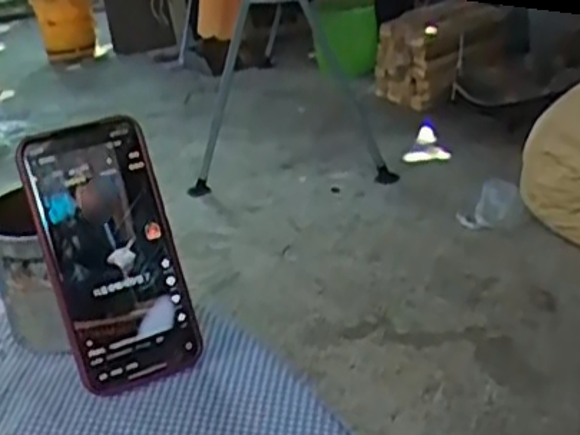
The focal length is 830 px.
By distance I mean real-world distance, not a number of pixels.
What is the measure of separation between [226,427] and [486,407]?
1255mm

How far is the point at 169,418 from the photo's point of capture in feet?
1.576

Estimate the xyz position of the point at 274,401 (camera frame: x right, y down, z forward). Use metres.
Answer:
(-0.009, 0.108, 0.486)

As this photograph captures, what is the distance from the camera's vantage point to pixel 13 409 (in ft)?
1.641

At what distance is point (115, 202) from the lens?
1.691ft

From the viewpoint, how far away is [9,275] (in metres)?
0.532

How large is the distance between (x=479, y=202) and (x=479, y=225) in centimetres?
10.6

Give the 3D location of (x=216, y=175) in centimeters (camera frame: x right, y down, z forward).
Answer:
(-25.3, -14.6, 287.6)

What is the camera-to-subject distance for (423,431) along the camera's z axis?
1615mm

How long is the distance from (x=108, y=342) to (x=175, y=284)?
0.055 m

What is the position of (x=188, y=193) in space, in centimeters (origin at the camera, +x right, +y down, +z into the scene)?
(-34.7, -8.1, 283.6)

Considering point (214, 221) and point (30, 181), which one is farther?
point (214, 221)

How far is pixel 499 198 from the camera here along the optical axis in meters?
2.346

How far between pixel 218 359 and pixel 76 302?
0.096m

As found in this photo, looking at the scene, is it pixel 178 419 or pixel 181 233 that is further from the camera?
pixel 181 233

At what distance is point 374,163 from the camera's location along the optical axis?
2818 mm

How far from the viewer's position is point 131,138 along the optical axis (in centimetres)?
52.3

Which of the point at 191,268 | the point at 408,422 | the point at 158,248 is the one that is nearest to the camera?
the point at 158,248

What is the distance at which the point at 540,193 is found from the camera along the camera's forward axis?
2266mm

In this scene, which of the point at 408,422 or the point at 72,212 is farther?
the point at 408,422

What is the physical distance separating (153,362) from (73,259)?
0.081 metres

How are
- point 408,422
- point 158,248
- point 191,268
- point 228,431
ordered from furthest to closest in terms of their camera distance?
point 191,268
point 408,422
point 158,248
point 228,431

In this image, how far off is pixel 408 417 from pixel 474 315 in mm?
463
